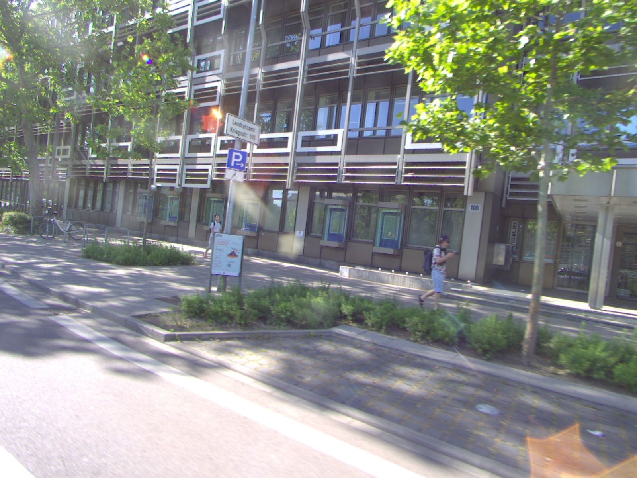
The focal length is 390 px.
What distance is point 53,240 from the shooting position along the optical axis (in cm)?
1700

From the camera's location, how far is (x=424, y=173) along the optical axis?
14558mm

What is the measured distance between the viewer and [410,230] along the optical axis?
15.0 meters

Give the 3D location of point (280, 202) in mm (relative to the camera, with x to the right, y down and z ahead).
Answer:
(-1766, -1660, 18880)

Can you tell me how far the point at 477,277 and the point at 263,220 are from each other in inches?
406

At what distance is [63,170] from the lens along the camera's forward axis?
34.4 metres

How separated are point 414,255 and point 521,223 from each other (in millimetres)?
4806

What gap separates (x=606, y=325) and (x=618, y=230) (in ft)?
20.9

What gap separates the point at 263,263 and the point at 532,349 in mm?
11737

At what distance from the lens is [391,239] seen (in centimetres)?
1527

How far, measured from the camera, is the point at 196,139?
822 inches

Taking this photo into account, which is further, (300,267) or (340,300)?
(300,267)

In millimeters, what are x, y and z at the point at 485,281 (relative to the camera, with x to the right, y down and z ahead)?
(5732, 1389, 13186)

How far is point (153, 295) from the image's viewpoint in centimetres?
776

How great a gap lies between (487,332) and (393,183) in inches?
349

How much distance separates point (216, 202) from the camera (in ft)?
69.1

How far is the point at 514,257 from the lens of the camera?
1550cm

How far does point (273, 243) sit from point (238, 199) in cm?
373

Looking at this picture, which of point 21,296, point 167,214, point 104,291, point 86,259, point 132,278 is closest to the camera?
point 21,296

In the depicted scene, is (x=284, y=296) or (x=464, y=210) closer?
(x=284, y=296)

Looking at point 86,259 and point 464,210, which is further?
point 464,210

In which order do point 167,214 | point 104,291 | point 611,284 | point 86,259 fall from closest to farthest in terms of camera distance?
point 104,291
point 86,259
point 611,284
point 167,214

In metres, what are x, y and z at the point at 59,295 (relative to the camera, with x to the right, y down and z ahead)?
(-4.59, 0.97, 7.17)
